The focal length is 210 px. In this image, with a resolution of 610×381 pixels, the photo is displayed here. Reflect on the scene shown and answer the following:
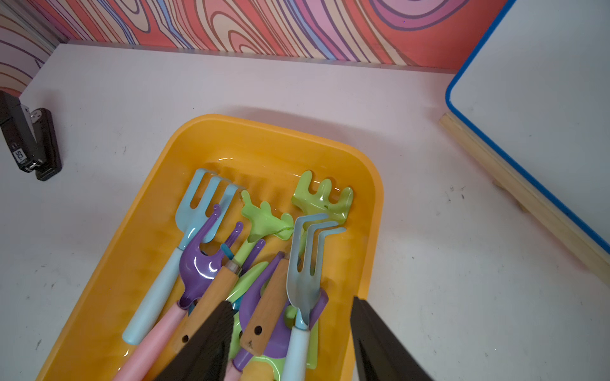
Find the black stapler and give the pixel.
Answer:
(30,145)

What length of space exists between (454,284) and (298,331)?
0.173 m

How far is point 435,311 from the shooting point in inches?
8.76

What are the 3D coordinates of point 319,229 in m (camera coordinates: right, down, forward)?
(0.029, 0.043, 0.248)

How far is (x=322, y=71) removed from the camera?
14.04 inches

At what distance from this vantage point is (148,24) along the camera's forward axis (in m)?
0.425

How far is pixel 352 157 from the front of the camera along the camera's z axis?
8.73 inches

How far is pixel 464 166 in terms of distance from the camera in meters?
0.272

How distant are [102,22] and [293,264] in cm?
61.5

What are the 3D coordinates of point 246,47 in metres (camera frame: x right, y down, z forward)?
(-0.093, -0.258, 0.414)

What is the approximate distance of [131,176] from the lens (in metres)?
0.332

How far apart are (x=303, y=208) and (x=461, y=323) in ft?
0.649

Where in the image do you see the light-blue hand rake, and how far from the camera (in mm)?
(305,263), 219 mm

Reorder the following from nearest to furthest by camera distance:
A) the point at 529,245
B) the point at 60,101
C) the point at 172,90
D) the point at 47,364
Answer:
the point at 47,364
the point at 529,245
the point at 172,90
the point at 60,101

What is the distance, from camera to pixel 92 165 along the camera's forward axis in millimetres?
350

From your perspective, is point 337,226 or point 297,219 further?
point 337,226

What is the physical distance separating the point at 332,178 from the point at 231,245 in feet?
0.481

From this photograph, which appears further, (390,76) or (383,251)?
(390,76)

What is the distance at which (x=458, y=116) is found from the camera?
25.2cm
